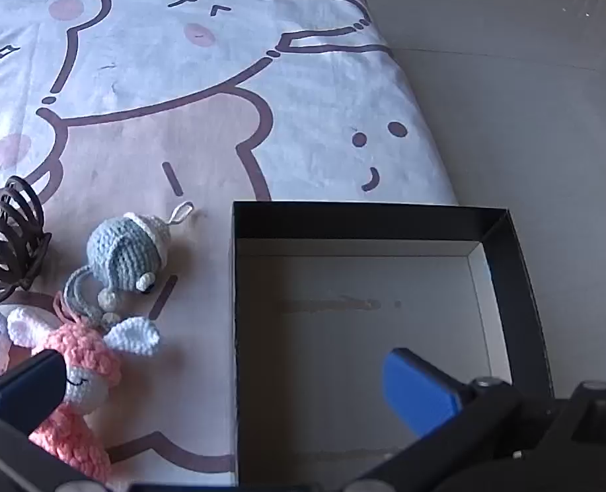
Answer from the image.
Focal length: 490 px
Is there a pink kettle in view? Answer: No.
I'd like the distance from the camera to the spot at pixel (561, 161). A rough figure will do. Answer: 718 mm.
